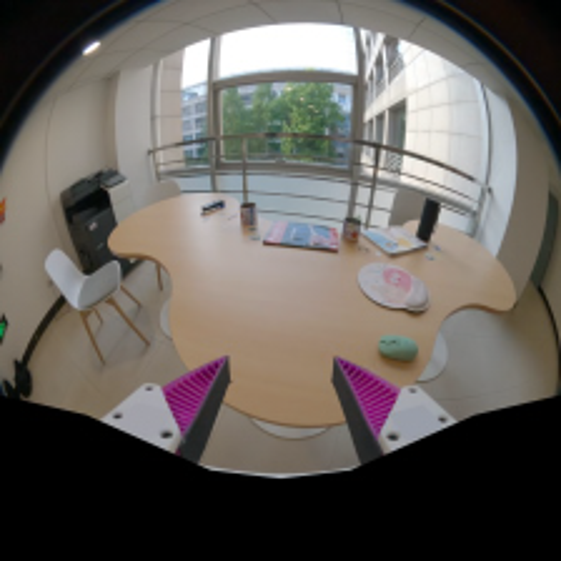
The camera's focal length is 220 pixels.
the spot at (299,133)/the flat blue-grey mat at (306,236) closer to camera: flat blue-grey mat at (306,236)
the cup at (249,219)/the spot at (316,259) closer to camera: spot at (316,259)
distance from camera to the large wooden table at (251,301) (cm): 58
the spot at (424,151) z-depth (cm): 164
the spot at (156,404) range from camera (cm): 8
